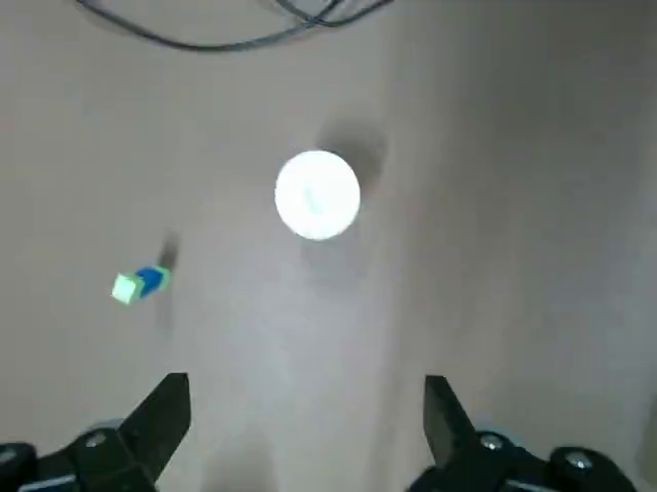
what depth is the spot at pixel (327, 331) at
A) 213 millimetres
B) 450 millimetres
B)
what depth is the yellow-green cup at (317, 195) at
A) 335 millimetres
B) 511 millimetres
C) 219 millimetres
A)
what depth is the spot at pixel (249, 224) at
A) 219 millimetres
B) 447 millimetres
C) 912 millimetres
B)
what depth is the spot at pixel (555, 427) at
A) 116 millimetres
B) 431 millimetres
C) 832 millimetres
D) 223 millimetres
B)
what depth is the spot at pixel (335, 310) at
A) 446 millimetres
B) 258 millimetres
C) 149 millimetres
A)
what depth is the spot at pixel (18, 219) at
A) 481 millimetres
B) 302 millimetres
A)
